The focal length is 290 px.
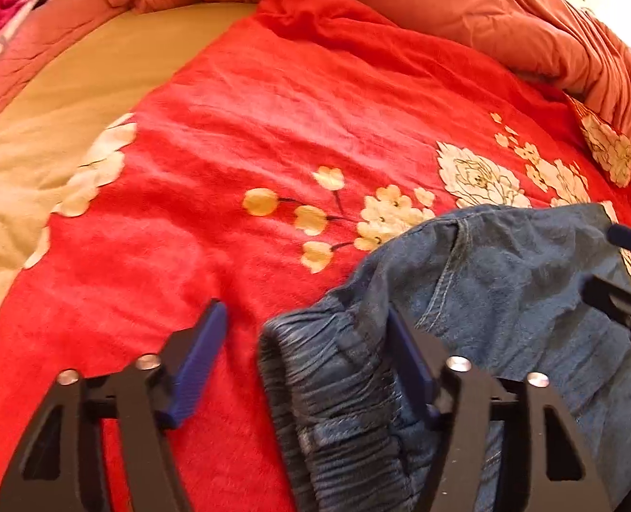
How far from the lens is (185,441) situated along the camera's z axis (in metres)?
0.084

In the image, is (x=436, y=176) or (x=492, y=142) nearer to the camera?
(x=436, y=176)

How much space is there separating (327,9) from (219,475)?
449 mm

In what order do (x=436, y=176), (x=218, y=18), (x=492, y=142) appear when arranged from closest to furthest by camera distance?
(x=436, y=176) < (x=492, y=142) < (x=218, y=18)

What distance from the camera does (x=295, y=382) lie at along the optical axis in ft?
0.309

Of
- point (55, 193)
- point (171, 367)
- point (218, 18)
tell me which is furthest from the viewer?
point (218, 18)

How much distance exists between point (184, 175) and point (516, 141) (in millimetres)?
370

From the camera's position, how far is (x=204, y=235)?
134 millimetres

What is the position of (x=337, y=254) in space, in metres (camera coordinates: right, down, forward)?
(0.011, -0.001, 0.148)

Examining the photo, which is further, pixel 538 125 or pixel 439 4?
pixel 538 125

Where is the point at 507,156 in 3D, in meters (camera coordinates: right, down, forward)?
(0.210, -0.103, 0.256)

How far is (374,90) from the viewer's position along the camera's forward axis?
0.825 feet

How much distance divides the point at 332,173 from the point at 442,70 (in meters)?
0.290

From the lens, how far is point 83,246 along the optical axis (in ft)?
0.372

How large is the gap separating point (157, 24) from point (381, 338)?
51.1 centimetres

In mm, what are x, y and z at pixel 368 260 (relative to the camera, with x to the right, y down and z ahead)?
(23, 2, 128)

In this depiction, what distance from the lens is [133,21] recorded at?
1.005 feet

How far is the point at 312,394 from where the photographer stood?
94mm

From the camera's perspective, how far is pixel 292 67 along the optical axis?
0.233 m

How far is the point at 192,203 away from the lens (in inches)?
5.47

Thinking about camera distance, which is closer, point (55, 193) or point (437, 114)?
point (55, 193)

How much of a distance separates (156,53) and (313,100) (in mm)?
226

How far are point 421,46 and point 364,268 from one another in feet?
1.159
